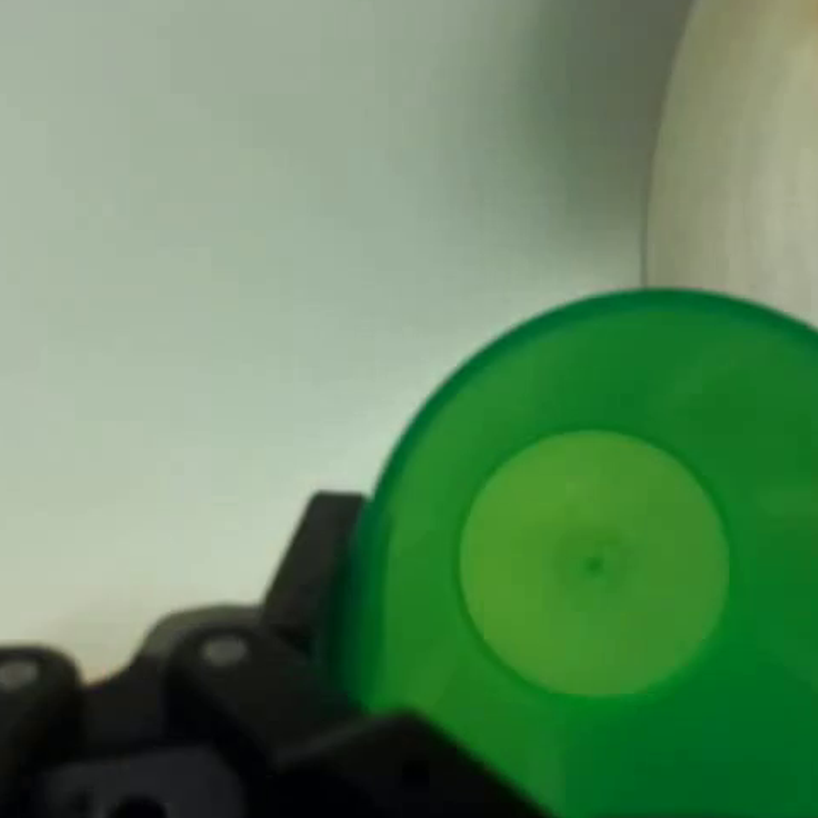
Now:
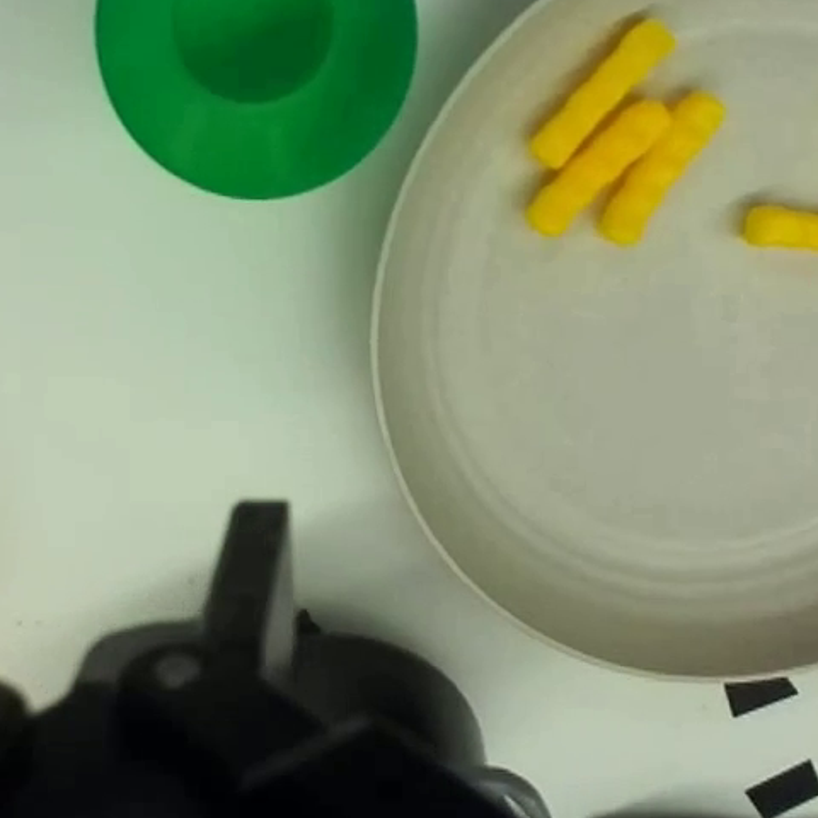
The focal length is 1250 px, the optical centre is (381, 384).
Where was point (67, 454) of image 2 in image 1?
hidden
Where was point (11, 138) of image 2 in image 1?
[116, 255]
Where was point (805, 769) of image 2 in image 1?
out of view
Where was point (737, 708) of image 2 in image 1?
out of view
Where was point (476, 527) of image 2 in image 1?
out of view
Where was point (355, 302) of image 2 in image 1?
hidden
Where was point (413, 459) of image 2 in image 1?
hidden
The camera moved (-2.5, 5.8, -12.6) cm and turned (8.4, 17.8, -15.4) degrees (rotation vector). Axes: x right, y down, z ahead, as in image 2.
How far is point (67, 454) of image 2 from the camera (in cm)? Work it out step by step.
Match in image 1: hidden, so can't triangulate
Estimated depth ≈ 41.1 cm
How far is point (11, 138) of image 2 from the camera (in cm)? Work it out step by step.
Match in image 1: (116, 255)
Lens distortion: small
Corrected for the turn = (116, 255) rotated by (-8.4, -17.8, 15.4) degrees = (-299, 304)
Parallax in x = -299 - 11 = -310 px
Pixels from centre = -299 - 381 = -680 px
Depth = (focal length × move right - pixels from centre × move ahead) / parallax = (1250 × (-2.5) - (-680) × (-12.6)) / (-310) = (-3125 - 8568) / (-310) = -11693 / (-310) = 37.7 cm
